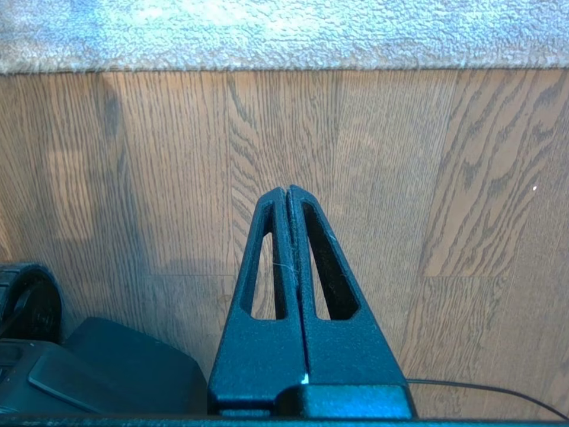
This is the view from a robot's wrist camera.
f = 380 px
What distance is the surface at (210, 152) from the camera at?

44.9 cm

The surface at (154, 89) and the surface at (210, 152): distance?

9.3 cm

Depth to the surface at (224, 59), please.

40.0 cm

If I'm looking through this camera, how far away is the surface at (542, 358)?

60.8 cm

Estimate the camera's range to the surface at (102, 248).

50.0 cm

How far is the surface at (329, 187) from me, looking through this camera?

47.2 cm

What's the distance to the surface at (154, 89) from the camera position?

41.8 cm

is the surface at (165, 22) closer than 20 cm to the camera
Yes or no?

no

